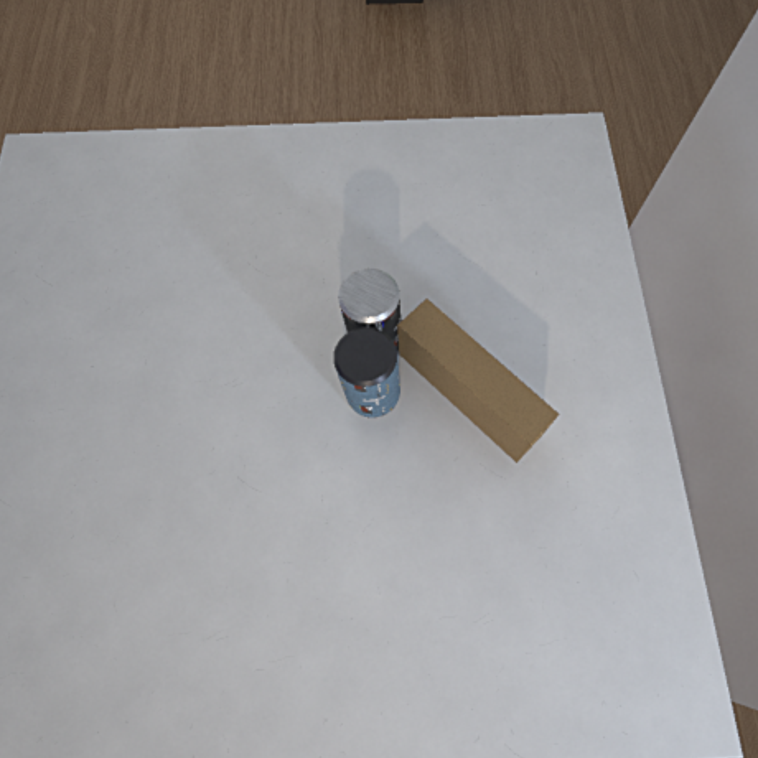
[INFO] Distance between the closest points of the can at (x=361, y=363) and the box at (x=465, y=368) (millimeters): 24 mm
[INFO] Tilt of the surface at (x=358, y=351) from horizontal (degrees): 0 deg
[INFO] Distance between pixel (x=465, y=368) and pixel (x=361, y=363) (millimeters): 113 mm
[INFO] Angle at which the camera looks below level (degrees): 70 deg
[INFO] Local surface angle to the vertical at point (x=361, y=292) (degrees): 90 deg
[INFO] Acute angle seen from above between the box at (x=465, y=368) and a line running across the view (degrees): 46 deg
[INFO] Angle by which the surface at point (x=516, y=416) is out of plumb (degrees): 89 deg
